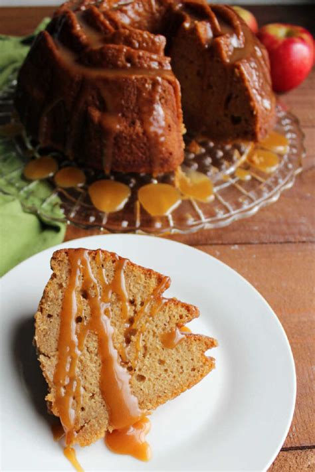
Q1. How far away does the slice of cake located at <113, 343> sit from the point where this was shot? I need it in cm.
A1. 44.7

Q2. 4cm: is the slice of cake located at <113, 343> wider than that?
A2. yes

